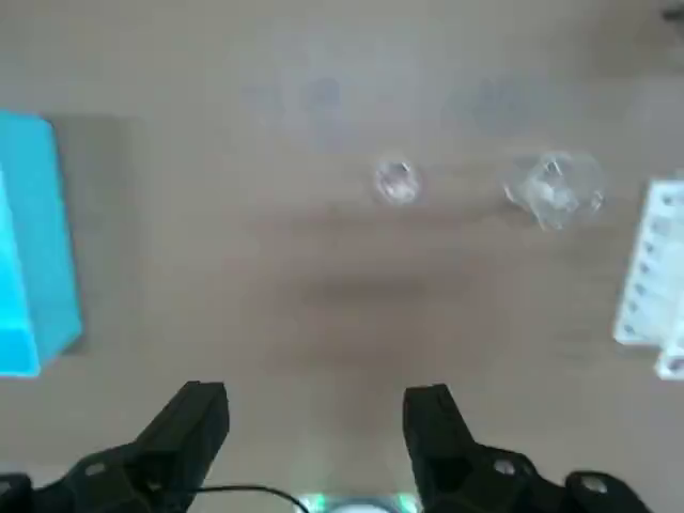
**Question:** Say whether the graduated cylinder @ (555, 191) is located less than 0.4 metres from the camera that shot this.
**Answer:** no

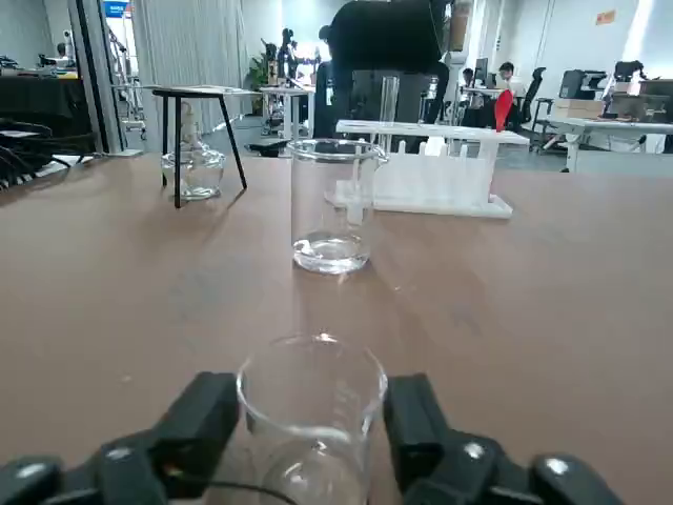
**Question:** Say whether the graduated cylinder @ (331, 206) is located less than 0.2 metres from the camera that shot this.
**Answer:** no

